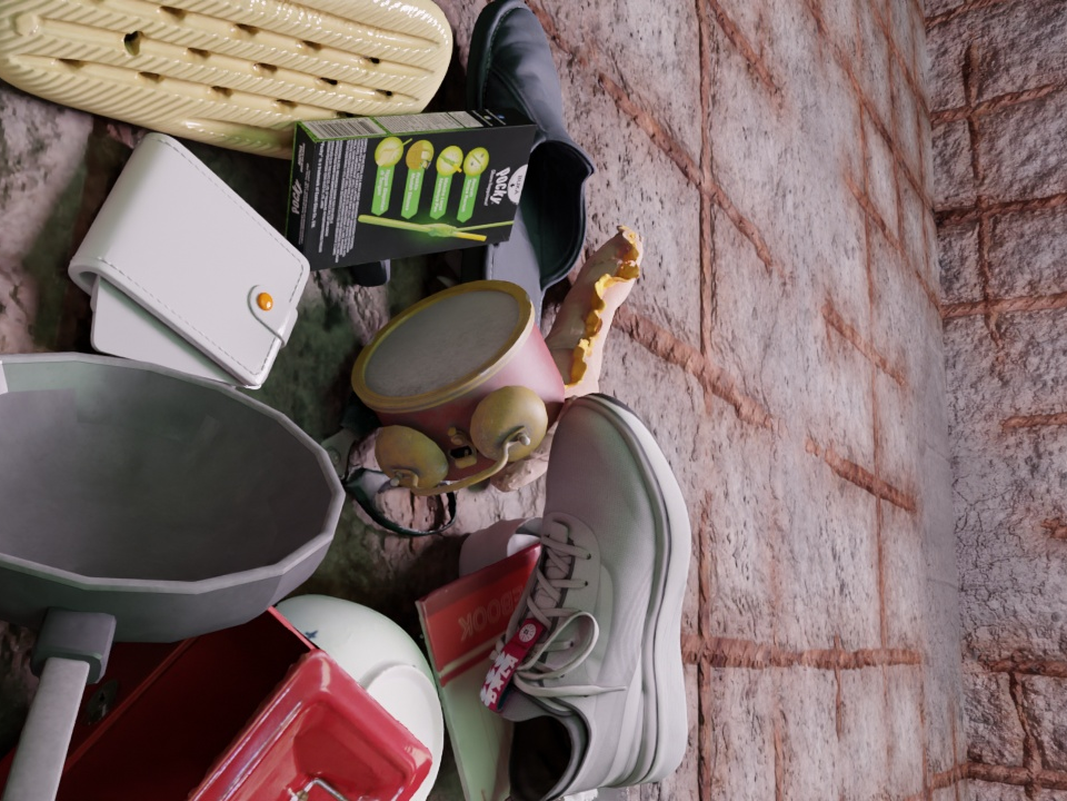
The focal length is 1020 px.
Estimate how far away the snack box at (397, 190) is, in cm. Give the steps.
Opposite edges: (288, 195), (525, 178)
Physical size ≈ 14.0 cm
Size in pixels = √((525 - 288)² + (195 - 178)²) = 238 px
Depth = focal length × physical size / size in pixels = 1020 × 14.0 / 238 = 60.0 cm
